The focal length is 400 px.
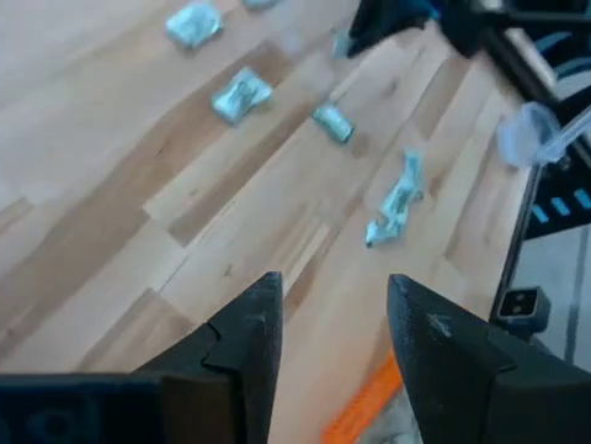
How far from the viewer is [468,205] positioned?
51.2cm

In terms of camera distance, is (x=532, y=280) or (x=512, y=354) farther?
(x=532, y=280)

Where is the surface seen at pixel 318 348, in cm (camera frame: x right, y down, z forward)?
(1.9, 10.7, 33.8)

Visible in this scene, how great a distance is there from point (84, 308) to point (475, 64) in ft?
2.162

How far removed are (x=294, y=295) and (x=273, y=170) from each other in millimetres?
115

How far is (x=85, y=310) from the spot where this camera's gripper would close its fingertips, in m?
0.214

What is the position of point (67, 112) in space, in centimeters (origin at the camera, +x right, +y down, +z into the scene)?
(-16.5, -7.9, 29.0)

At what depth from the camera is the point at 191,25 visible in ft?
1.207

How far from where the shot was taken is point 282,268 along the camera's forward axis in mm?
343

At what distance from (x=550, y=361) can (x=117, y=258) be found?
272 mm

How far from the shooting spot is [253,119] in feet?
1.231

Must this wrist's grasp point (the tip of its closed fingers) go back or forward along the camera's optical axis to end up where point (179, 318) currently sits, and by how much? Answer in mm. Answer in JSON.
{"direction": "forward", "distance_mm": 178}

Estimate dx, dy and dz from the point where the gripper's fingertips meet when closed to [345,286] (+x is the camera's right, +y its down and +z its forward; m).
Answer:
(0.034, 0.040, 0.262)

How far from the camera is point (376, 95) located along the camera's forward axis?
0.482 m

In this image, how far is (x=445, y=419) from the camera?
74 millimetres

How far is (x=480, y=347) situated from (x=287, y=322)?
0.274 metres

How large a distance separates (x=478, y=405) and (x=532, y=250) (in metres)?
2.379

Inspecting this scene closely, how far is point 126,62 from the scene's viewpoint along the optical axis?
0.326 meters

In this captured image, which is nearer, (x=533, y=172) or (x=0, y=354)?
(x=0, y=354)

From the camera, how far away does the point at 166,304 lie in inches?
11.25

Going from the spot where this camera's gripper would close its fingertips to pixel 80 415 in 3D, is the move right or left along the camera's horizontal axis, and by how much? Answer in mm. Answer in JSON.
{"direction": "left", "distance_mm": 32}

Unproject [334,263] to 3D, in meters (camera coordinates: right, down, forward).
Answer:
(0.036, 0.039, 0.373)

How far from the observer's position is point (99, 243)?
0.904ft

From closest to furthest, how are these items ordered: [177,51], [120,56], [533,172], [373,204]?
[120,56] → [177,51] → [373,204] → [533,172]

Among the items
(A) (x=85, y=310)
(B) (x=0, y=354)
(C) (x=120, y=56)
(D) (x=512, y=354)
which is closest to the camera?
(D) (x=512, y=354)

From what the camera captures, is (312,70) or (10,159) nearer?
(10,159)

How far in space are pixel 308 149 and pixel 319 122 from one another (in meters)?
0.039
